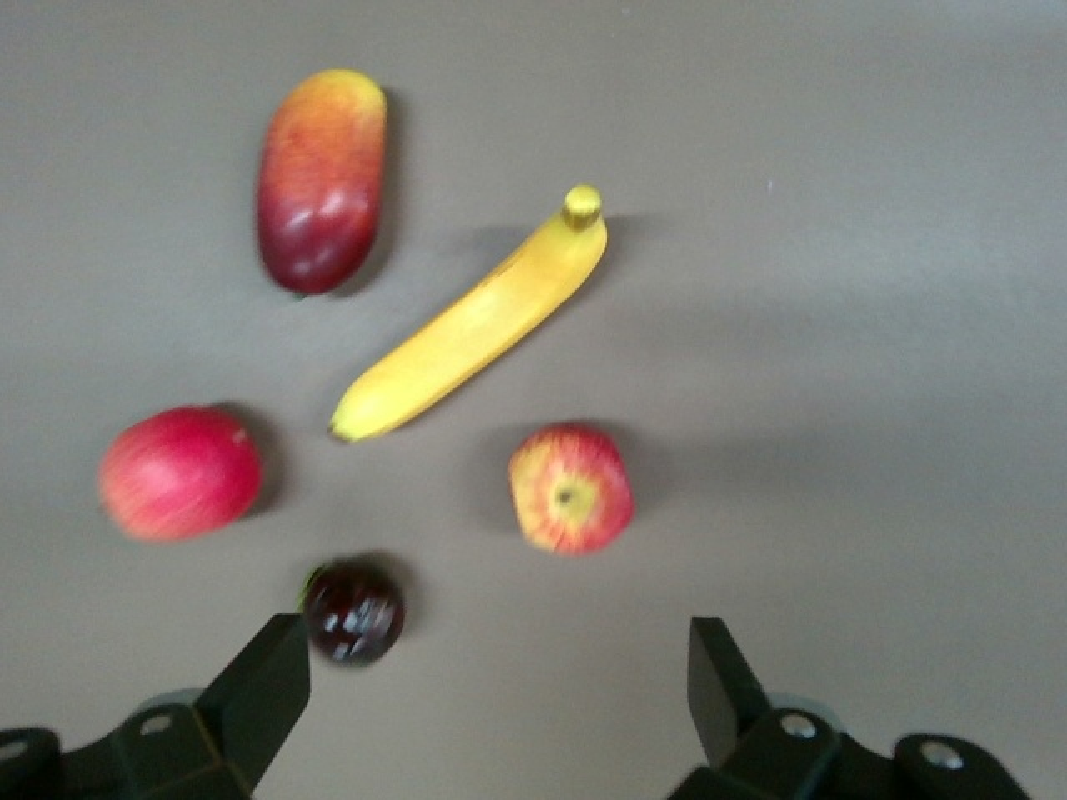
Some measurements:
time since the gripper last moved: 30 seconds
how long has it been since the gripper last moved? it's been 30 seconds since the gripper last moved.
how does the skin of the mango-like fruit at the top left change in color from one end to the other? it fades from yellow-orange at the top to deep red at the bottom.
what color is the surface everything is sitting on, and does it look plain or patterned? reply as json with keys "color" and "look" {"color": "gray", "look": "plain"}
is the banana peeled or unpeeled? the banana is unpeeled.
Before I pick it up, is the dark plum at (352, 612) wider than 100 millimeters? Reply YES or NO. NO
